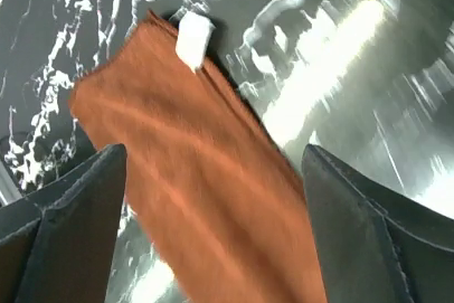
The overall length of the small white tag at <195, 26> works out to 4 centimeters.
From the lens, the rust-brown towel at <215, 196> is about 32 centimeters away.
